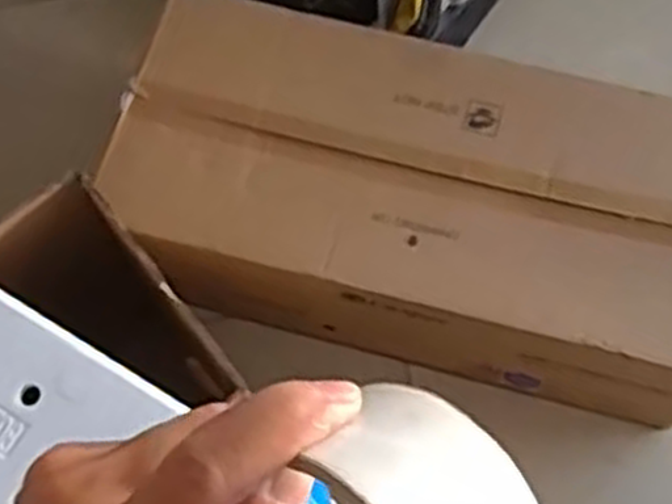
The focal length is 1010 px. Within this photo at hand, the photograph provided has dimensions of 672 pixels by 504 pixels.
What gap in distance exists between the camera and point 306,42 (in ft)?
4.33

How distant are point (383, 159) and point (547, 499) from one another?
511 millimetres

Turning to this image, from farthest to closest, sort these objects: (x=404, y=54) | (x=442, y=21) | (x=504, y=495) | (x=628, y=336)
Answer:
(x=442, y=21)
(x=404, y=54)
(x=628, y=336)
(x=504, y=495)

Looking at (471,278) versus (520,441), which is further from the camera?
(520,441)

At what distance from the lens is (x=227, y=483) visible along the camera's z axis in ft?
0.80

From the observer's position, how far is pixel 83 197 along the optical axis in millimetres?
1019

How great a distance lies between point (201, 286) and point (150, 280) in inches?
11.97

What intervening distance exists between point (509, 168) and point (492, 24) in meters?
0.47

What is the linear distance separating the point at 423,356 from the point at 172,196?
396 mm

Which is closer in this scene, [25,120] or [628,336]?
[628,336]

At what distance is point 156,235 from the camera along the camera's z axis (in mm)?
1275

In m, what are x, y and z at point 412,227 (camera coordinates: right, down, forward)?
(0.097, -0.031, 1.273)

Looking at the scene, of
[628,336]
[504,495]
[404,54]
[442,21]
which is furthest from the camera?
[442,21]

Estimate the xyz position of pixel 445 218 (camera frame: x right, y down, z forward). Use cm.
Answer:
(13.9, -4.2, 127.4)

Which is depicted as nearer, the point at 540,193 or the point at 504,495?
the point at 504,495

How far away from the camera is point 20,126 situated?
64.67 inches

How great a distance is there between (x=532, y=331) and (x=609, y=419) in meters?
0.25

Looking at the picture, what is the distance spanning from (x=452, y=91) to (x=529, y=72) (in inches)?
3.99

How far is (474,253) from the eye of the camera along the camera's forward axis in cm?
125.0

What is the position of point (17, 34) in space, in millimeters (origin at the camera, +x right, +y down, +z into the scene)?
(-539, -368, 1717)

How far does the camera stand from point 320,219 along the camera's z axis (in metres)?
1.29

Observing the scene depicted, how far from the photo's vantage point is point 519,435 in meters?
1.38

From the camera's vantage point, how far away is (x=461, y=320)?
1278 mm
